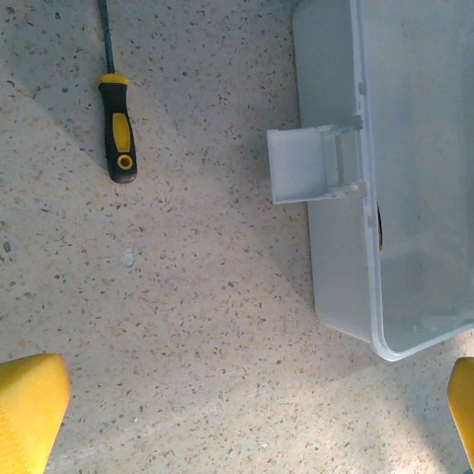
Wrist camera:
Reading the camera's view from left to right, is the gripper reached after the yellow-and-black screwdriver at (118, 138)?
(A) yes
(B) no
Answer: A
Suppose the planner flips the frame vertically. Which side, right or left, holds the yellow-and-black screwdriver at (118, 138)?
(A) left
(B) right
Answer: A
